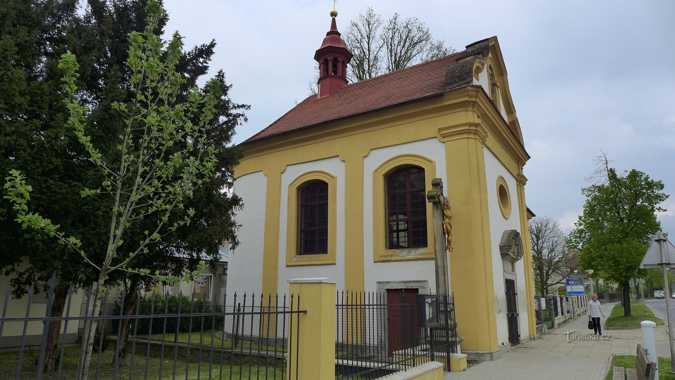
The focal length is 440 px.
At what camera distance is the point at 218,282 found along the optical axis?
25.7 meters

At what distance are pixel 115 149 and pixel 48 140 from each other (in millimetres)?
1047

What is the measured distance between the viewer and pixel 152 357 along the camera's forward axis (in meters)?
12.3

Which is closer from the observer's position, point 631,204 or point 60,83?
point 60,83

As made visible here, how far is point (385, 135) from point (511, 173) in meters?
5.69

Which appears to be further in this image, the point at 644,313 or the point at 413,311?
the point at 644,313

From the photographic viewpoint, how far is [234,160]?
1136 centimetres

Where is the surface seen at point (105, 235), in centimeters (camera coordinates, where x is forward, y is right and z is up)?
(818, -431, -85)

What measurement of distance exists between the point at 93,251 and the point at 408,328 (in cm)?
605

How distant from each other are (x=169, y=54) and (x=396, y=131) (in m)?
7.89

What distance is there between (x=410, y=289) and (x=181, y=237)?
237 inches

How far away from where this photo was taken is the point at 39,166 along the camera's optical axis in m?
7.52

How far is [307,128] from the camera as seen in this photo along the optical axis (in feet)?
47.7

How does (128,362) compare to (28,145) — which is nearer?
(28,145)

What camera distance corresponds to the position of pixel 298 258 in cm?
1403

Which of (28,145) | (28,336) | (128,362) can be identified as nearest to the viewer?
(28,145)

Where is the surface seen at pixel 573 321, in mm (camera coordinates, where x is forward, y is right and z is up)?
(27047, 14502, -8065)

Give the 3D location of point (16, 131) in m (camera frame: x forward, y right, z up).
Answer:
(7.43, -5.42, 0.99)

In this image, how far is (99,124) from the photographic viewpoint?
840cm

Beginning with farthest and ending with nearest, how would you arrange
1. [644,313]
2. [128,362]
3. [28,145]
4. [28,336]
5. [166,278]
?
[644,313]
[28,336]
[128,362]
[28,145]
[166,278]

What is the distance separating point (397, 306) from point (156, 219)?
18.2 feet

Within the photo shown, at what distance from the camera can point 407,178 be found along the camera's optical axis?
12930 mm

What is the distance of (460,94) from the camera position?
473 inches
